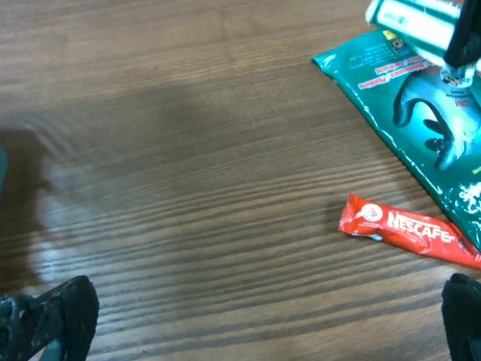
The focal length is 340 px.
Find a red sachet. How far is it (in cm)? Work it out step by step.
Pixel: (427, 235)
Opposite edges: (342, 212), (477, 251)
Size in the image = √((477 − 342)² + (251 − 212)²) = 141 px
Real size ≈ 10.1 cm
Distance = focal length × real size ÷ size in the image = 340 × 10.1 ÷ 141 = 24.4 cm
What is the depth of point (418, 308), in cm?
22.8
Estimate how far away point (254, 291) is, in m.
0.230
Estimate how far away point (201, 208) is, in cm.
25.9
